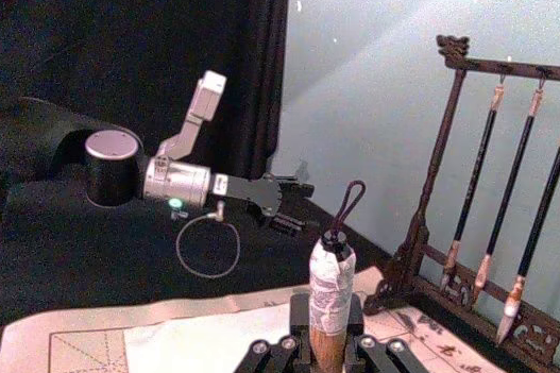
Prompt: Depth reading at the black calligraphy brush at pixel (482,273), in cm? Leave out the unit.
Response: 45.8

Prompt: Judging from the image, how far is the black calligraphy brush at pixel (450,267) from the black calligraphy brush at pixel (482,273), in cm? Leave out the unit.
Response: 4.2

